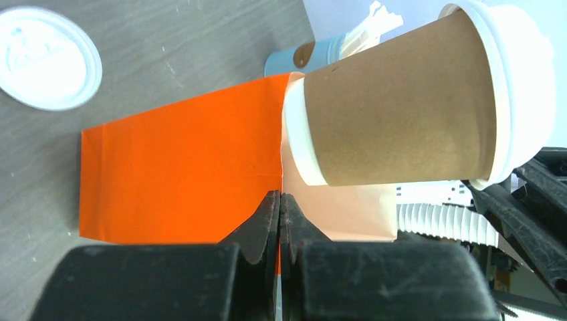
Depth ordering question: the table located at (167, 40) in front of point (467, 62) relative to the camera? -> no
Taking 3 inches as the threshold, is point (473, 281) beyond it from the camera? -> no
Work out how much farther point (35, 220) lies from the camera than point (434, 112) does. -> approximately 6.6 inches
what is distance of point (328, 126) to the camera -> approximately 5.3 inches
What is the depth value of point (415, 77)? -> approximately 4.7 inches
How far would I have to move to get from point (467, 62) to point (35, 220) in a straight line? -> approximately 14.8 inches
